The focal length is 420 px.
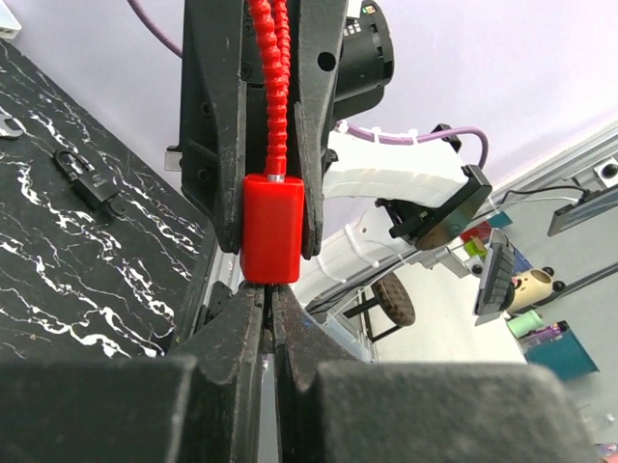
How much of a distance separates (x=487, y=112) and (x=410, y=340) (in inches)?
88.40

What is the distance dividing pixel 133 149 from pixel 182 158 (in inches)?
25.10

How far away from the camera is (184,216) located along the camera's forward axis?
767 millimetres

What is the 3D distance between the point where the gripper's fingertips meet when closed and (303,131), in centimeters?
5.6

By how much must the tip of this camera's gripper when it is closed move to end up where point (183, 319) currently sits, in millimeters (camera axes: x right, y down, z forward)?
(-174, 114, 466)

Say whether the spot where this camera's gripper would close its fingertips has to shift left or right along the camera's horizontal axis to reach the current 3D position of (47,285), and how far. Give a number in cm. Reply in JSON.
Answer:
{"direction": "left", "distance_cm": 29.0}

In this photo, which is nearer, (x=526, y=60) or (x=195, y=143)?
(x=195, y=143)

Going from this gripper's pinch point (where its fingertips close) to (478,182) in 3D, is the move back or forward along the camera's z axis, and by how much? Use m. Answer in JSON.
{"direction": "forward", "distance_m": 0.291}

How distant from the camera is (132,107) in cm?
73.1

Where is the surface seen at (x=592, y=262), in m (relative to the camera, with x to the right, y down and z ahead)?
(1.863, 0.208, 2.899)

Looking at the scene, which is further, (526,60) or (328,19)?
(526,60)

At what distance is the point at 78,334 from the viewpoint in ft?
1.514

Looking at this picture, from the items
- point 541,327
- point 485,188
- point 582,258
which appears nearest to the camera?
point 485,188

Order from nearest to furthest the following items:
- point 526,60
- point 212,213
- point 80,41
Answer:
1. point 212,213
2. point 80,41
3. point 526,60

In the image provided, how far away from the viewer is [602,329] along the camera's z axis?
258.9 centimetres

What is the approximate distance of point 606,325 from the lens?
2.589 meters

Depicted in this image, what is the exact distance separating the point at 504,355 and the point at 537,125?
2.074 m

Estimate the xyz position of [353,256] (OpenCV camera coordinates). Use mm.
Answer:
(57, 32, 549)

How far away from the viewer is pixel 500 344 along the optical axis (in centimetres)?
255.7

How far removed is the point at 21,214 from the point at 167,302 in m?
0.228

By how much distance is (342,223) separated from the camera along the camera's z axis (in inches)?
35.60

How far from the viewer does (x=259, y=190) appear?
0.121 metres

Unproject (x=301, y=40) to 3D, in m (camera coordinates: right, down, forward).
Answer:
(-0.003, -0.076, 0.166)

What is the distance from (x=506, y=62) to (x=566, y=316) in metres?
2.552

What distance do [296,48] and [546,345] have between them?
9.217ft

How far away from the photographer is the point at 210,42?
0.157 meters

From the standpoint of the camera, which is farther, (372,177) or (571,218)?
(571,218)
